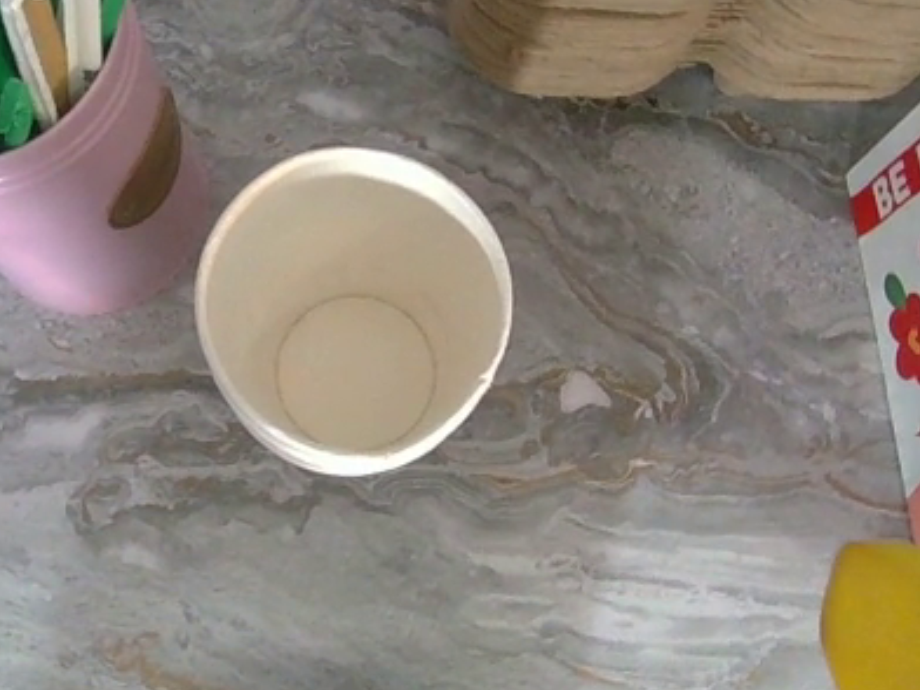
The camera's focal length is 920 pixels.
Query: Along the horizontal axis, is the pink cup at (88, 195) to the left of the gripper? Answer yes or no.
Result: yes
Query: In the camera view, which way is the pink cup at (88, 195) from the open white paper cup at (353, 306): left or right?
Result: left
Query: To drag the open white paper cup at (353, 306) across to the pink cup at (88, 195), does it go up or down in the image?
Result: up
